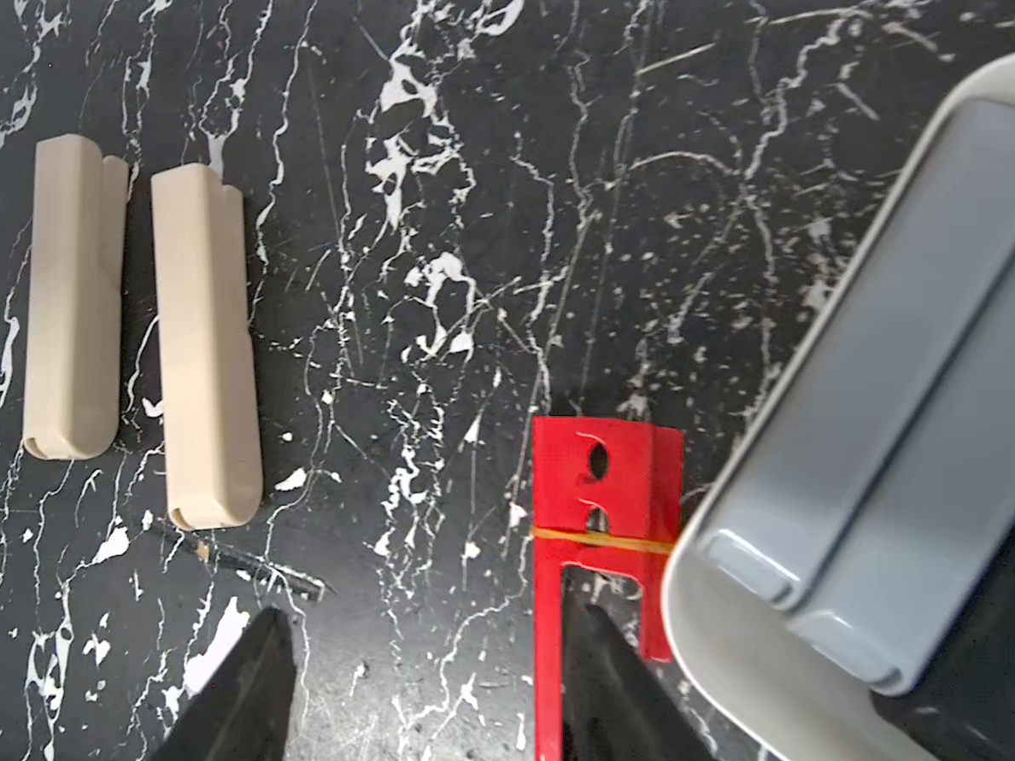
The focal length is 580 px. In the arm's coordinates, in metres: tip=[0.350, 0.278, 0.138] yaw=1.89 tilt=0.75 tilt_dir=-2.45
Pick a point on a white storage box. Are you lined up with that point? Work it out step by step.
White storage box: pixel (728, 632)
Going straight down, the gripper lands at: (539, 538)
Offset right in the image ≈ 0.055 m
Offset up in the image ≈ -0.019 m
Image right, in the arm's axes = (cos(yaw), sin(yaw)) = (cos(1.89), sin(1.89)) = (-0.314, 0.949)
Image up, in the arm's axes = (-sin(yaw), cos(yaw)) = (-0.949, -0.314)
Move = offset right · image right + offset up · image up = 0.055 · (-0.314, 0.949) + (-0.019) · (-0.949, -0.314) = (0.001, 0.058) m
Goal = tip + move = (0.350, 0.278) + (0.001, 0.058) = (0.351, 0.336) m
Distance to move = √(0.001² + 0.058²) = 0.058 m
Lined up (within 0.02 m)? 0.058 ≥ 0.02, so no
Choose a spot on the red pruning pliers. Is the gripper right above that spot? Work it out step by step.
Red pruning pliers: pixel (601, 497)
Going straight down, the gripper lands at: (539, 538)
Offset right in the image ≈ 0.021 m
Offset up in the image ≈ 0.013 m
Image right, in the arm's axes = (cos(yaw), sin(yaw)) = (cos(1.89), sin(1.89)) = (-0.314, 0.949)
Image up, in the arm's axes = (-sin(yaw), cos(yaw)) = (-0.949, -0.314)
Move = offset right · image right + offset up · image up = 0.021 · (-0.314, 0.949) + 0.013 · (-0.949, -0.314) = (-0.019, 0.016) m
Goal = tip + move = (0.350, 0.278) + (-0.019, 0.016) = (0.331, 0.294) m
Distance to move = √((-0.019)² + 0.016²) = 0.025 m
Lined up (within 0.02 m)? 0.025 ≥ 0.02, so no
